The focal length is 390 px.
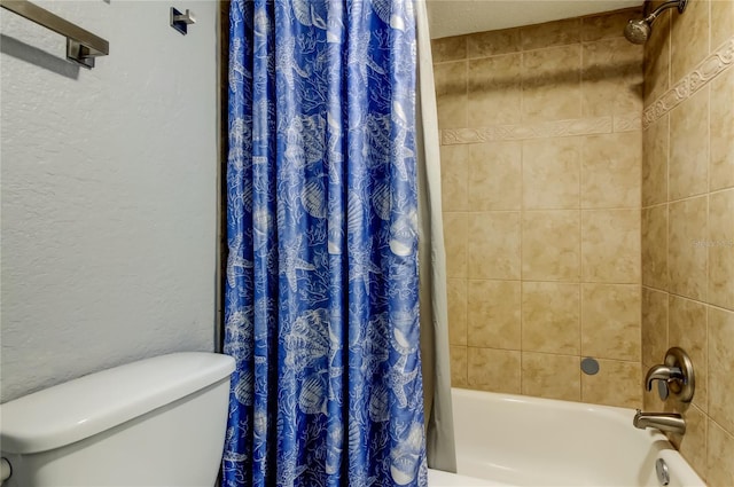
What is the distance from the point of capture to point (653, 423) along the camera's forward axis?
1.31 meters

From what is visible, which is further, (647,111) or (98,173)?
(647,111)

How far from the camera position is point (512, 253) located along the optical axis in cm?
184

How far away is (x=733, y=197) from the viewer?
3.32ft

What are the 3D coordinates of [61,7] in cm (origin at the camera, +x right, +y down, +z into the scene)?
(-61, -47, 77)

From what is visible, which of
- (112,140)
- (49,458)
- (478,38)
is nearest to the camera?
(49,458)

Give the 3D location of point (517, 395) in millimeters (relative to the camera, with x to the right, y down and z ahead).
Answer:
(703, 711, 1801)

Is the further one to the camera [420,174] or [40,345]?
[420,174]

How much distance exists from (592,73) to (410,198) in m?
1.31

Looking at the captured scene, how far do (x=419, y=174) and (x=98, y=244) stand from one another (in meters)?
0.79

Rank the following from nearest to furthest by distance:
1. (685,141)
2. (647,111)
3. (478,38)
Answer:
(685,141), (647,111), (478,38)

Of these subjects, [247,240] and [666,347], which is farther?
[666,347]

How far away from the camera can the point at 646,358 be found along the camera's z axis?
162 centimetres

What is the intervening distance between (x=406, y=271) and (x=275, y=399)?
0.56 meters

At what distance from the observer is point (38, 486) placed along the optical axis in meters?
0.60

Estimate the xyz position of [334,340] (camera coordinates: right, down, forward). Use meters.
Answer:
(-0.09, 0.26, 1.04)

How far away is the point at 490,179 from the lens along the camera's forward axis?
188 centimetres

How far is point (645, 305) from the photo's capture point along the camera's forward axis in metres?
1.63

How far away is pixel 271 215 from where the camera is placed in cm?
115

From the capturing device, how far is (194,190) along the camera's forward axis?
110 centimetres

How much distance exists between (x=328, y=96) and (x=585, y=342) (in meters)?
1.54

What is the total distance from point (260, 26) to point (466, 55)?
1170mm

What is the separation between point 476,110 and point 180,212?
1467 mm
